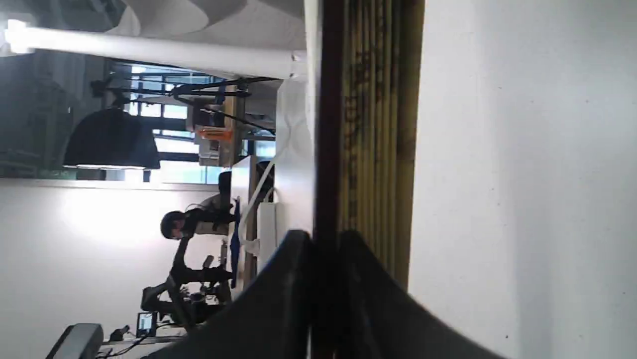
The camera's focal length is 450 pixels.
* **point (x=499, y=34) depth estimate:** 0.218 meters
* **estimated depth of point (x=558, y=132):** 0.179 meters
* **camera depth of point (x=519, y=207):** 0.201 meters
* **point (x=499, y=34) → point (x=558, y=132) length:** 0.063 meters
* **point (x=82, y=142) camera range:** 3.454 meters
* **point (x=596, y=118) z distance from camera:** 0.161 meters
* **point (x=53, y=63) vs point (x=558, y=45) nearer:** point (x=558, y=45)
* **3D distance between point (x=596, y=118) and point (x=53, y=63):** 5.646 meters
